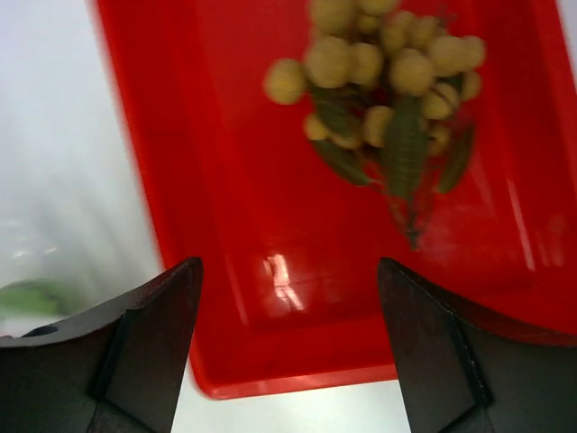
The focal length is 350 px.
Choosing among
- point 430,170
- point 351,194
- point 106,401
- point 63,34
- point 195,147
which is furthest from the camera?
point 63,34

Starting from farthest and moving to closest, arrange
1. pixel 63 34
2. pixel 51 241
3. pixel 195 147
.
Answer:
pixel 51 241 > pixel 63 34 > pixel 195 147

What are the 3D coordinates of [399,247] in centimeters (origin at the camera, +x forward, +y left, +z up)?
(29.8, -9.1, -2.3)

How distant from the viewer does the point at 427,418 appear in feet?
0.312

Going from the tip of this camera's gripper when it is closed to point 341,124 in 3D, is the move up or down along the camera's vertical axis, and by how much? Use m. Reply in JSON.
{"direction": "up", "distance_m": 0.085}

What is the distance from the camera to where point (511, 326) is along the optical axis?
0.078 meters

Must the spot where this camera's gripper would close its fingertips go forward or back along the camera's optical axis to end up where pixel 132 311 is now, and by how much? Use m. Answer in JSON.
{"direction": "back", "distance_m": 0.061}

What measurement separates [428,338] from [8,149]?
19.34 inches

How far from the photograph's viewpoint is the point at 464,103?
0.274 metres

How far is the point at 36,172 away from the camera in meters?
0.396

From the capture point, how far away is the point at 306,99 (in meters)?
0.305

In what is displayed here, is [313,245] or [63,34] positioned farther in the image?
[63,34]

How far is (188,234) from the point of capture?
11.68 inches

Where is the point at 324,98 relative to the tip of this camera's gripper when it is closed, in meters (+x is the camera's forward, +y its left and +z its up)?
(0.090, -0.023, 0.102)

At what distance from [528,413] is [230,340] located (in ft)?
0.922

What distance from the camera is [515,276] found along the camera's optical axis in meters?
0.277

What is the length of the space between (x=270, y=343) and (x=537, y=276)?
0.741 ft

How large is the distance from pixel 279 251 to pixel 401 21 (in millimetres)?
204

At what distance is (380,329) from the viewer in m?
0.282

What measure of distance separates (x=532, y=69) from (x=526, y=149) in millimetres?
54

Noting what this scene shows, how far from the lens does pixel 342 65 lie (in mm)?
211

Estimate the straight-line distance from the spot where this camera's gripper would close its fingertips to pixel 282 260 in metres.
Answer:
0.177

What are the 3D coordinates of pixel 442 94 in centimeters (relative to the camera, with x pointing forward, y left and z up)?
(23.2, -10.0, 8.4)

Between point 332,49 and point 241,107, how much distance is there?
133 millimetres

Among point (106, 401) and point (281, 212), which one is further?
point (281, 212)

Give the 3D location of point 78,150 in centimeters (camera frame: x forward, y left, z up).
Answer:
(37.8, 23.0, 7.6)
